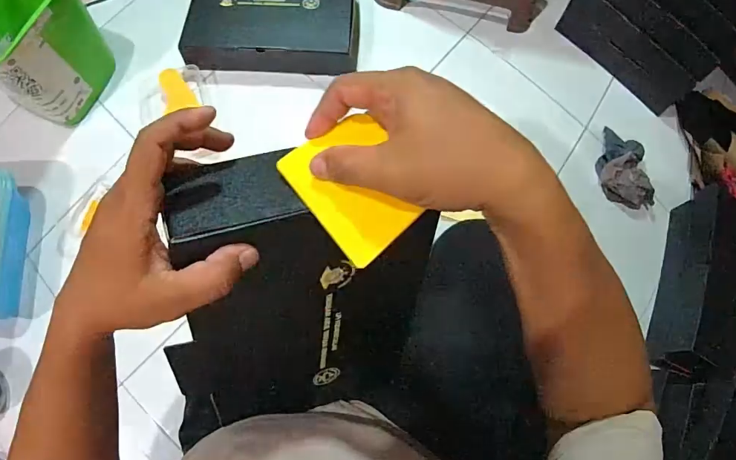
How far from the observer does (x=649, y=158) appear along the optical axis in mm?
801

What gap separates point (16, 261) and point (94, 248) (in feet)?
1.755

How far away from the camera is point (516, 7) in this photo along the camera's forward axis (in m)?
0.808

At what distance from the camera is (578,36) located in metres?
0.820

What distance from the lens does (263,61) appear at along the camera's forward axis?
72.9cm

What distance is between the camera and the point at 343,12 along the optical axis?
73.9 centimetres

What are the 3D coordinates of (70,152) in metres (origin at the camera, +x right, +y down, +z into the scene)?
(-0.527, -0.137, 0.686)

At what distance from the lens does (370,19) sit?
811mm

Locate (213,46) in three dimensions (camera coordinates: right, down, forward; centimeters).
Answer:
(-26.1, -32.1, 71.8)

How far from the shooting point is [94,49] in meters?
0.660

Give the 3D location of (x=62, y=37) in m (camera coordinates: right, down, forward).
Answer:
(-0.473, -0.306, 0.559)

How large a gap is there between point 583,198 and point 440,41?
39.4 cm

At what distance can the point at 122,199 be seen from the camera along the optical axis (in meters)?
0.244

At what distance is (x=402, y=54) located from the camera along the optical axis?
803mm
